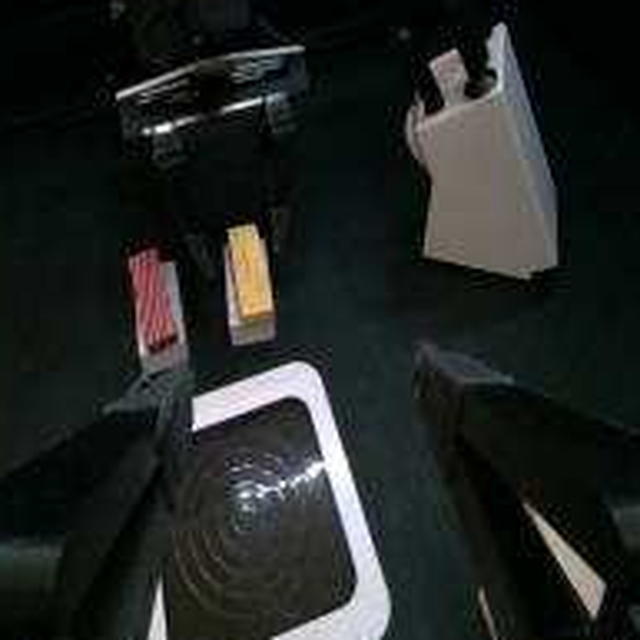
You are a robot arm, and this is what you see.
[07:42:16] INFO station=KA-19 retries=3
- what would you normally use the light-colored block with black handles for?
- it's normally used to store kitchen knives.
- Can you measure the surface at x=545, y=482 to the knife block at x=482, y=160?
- About 36.6 cm.
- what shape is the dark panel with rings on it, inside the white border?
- rectangle with rounded corners
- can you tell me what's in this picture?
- a dark tabletop with a light-colored knife block, two small blocks with red striped and yellow tops, a white-edged panel with rings on it, and black gripper fingers around them.
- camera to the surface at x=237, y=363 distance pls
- About 42.9 cm.
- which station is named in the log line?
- the station is KA-19.
